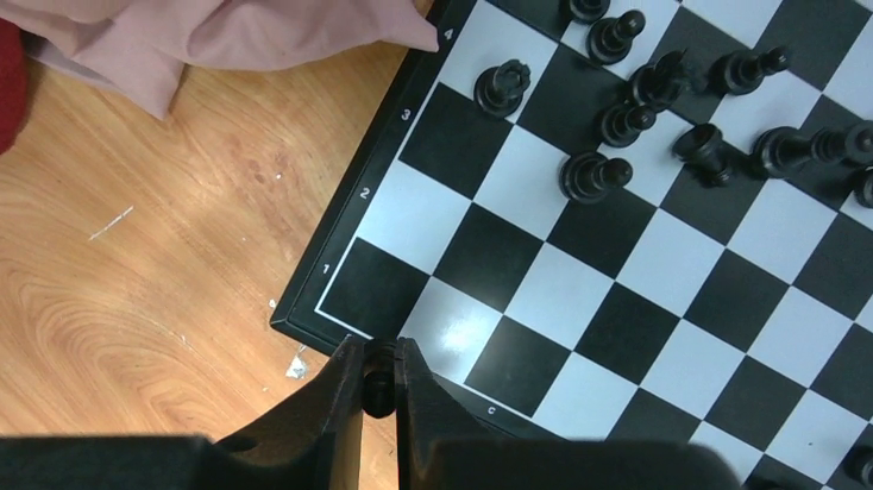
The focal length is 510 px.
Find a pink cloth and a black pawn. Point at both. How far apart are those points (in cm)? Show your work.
Pink cloth: pixel (121, 42), depth ≈ 17.0 cm
Black pawn: pixel (615, 32), depth ≈ 16.9 cm
Offset across the image ≈ 16.5 cm
Depth offset = 17.0 - 16.9 = 0.1 cm
Straight-line distance = sqrt(offset across the image^2 + depth offset^2) = sqrt(16.5^2 + 0.1^2) = 16.5 cm
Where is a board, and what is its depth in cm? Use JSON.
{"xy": [685, 312], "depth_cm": 19.9}
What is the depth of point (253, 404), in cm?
21.8
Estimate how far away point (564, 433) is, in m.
0.206
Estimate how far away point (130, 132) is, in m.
0.198
